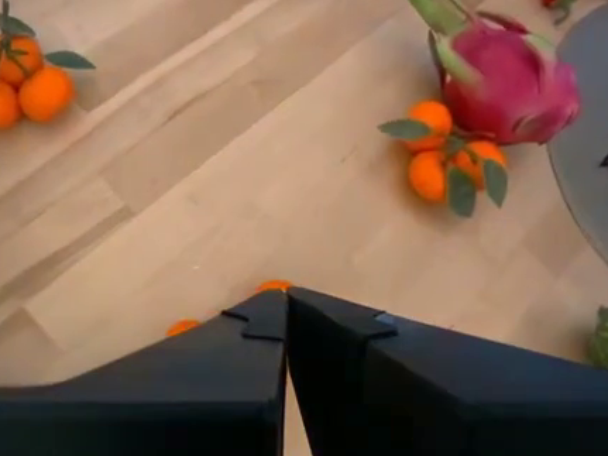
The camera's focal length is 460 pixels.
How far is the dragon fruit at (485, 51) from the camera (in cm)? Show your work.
Actual span: about 8.6 cm
Opposite edges: (451, 111), (505, 17)
Span in the image = sqrt((505 - 451)^2 + (111 - 17)^2) = 108 px
Depth = focal length * actual span / span in the image = 460 * 8.6 / 108 = 36.6 cm
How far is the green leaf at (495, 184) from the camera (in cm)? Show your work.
Actual span: about 3.4 cm
Opposite edges: (495, 161), (495, 204)
Span in the image = 204 - 161 = 43 px
Depth = focal length * actual span / span in the image = 460 * 3.4 / 43 = 36.4 cm
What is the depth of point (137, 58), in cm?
37.4
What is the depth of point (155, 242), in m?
0.34
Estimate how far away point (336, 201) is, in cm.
37.8
